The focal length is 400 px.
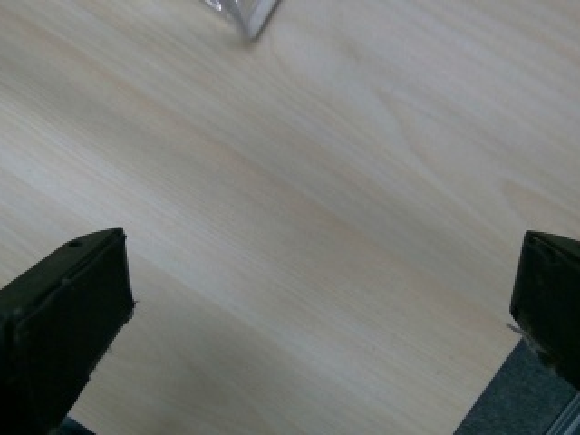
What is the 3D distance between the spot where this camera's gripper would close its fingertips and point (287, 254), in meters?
0.11

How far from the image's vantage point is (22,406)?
60 millimetres

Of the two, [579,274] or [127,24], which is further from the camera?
[127,24]

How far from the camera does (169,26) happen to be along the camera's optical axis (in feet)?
0.71

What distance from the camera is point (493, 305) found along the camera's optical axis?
223 mm

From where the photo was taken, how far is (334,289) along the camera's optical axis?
22.5 centimetres

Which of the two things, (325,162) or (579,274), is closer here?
(579,274)

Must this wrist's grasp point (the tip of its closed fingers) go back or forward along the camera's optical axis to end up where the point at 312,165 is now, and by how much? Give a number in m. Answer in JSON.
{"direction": "forward", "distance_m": 0.108}

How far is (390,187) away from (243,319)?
0.369 feet

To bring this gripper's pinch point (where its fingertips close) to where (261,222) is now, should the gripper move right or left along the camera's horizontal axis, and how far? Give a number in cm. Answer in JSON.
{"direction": "left", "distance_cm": 2.3}

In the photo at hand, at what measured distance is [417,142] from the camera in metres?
0.22

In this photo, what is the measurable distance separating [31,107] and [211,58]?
0.354ft

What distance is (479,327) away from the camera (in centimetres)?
22.4

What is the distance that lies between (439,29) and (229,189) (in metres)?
0.14

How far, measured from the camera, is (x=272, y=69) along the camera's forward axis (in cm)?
21.8

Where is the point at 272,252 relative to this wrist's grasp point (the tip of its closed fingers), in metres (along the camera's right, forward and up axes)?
(-0.017, 0.112, -0.014)

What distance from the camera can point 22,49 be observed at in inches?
8.70

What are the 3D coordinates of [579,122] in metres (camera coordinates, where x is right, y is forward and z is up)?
(0.158, 0.216, 0.052)

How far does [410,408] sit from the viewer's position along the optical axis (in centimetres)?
22.8

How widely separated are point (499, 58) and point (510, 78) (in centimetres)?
1.2

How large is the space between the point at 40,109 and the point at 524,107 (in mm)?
272

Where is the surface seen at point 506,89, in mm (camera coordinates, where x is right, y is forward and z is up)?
(118, 216, 70)

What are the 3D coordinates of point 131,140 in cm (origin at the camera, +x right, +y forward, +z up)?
(-9.0, 22.2, 4.4)

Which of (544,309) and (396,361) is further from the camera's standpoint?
(396,361)

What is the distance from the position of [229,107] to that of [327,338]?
142 mm
